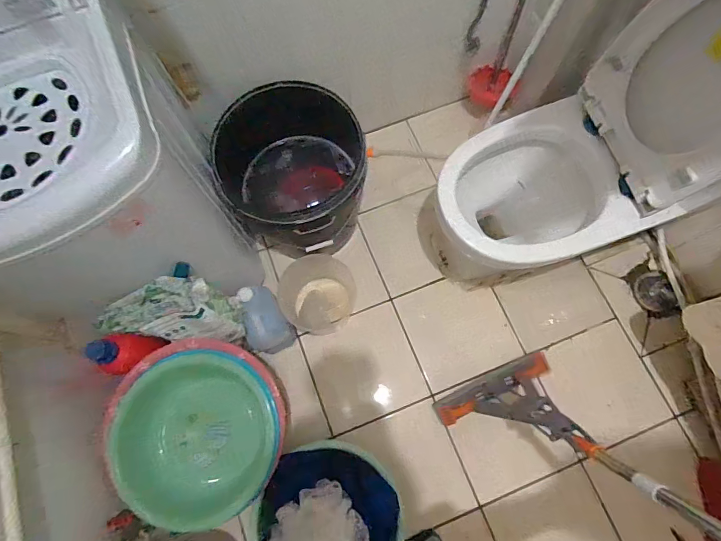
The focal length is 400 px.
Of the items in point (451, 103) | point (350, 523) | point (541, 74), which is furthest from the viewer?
point (451, 103)

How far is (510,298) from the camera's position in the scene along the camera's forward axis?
4.137ft

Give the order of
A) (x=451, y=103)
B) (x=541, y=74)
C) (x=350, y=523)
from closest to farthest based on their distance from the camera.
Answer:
(x=350, y=523) → (x=541, y=74) → (x=451, y=103)

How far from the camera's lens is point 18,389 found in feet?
2.570

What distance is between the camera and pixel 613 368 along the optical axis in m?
1.236

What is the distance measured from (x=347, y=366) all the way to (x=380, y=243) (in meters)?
0.414

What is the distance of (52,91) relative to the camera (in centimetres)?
64.2

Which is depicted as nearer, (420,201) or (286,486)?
(286,486)

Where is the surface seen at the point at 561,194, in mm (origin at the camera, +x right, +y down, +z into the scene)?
(521, -197, 1043)

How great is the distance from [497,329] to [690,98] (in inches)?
29.27

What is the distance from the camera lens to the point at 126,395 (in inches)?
35.24

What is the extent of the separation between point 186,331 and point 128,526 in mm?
436

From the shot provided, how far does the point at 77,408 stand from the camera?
97.2cm

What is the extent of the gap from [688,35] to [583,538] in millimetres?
1196

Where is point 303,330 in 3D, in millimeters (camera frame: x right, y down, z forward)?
(-172, 183, 1227)

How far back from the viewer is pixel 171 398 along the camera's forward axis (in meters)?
0.974

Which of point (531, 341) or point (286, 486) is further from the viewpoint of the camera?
point (531, 341)

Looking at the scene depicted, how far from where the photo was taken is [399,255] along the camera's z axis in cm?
134.4

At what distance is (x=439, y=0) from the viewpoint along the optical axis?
1.127 m

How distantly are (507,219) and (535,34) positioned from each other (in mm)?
527

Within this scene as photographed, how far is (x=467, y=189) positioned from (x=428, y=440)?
717 millimetres

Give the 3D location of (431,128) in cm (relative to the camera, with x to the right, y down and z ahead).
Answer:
(24.9, -49.8, 141.7)
